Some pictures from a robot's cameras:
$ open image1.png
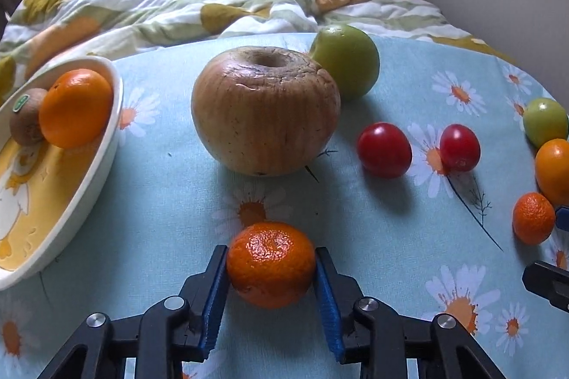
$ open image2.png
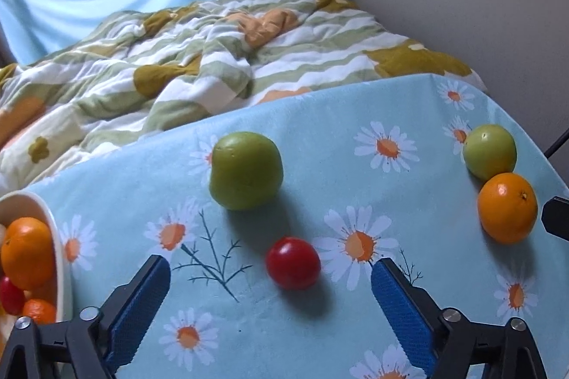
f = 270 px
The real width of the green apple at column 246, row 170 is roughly 2 inches.
